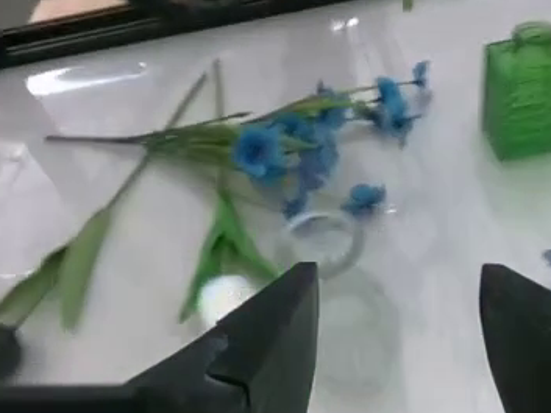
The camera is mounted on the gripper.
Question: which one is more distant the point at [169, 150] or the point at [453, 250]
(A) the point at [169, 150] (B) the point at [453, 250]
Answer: (A) the point at [169, 150]

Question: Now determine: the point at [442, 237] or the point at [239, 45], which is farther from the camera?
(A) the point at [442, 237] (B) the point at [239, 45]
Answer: (B) the point at [239, 45]

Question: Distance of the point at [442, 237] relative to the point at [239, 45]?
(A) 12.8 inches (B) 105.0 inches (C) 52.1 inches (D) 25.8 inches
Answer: (A) 12.8 inches

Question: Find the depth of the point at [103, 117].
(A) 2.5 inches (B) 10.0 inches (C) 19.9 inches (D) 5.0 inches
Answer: (C) 19.9 inches

